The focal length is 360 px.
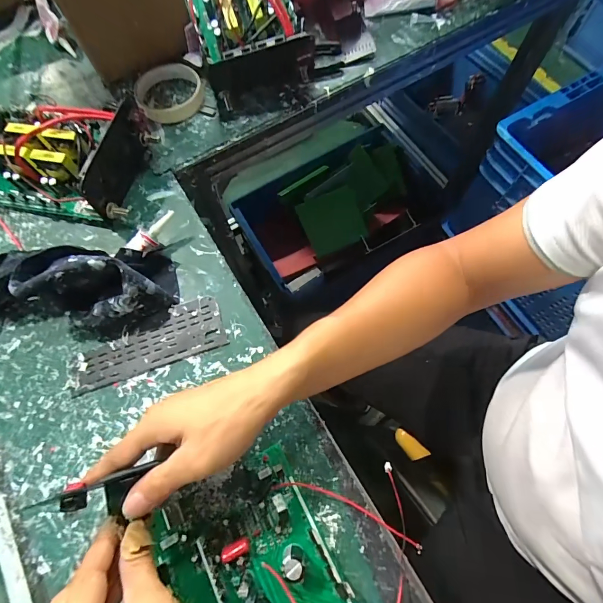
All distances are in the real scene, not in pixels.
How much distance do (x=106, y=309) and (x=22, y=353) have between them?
0.347 ft

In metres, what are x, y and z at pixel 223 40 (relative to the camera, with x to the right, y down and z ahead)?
(-0.100, -0.332, 0.451)

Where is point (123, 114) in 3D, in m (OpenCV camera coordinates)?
(-0.193, -0.202, 0.385)

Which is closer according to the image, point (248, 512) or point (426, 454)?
point (248, 512)

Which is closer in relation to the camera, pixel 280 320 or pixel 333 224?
pixel 333 224

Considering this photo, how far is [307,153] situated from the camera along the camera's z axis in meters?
1.016

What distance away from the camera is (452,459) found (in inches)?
19.21

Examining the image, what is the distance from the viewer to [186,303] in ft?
1.220

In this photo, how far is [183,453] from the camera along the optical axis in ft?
0.749

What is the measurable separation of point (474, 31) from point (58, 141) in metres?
0.588

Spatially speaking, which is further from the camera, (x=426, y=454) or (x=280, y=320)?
(x=280, y=320)

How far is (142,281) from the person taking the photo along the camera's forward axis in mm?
343

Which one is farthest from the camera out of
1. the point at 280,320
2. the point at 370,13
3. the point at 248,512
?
the point at 280,320

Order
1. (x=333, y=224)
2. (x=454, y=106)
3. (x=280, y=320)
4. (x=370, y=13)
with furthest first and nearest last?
1. (x=454, y=106)
2. (x=280, y=320)
3. (x=333, y=224)
4. (x=370, y=13)

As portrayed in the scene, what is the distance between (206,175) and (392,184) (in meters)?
0.705

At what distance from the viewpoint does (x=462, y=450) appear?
18.53 inches

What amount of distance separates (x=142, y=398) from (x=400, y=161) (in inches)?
38.76

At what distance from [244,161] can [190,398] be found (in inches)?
14.04

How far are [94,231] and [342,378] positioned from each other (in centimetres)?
32.5

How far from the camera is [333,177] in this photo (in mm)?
996

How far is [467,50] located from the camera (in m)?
0.565

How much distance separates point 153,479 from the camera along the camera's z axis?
234mm

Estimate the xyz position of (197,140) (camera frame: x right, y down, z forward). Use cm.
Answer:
(-13.1, -20.3, 44.7)
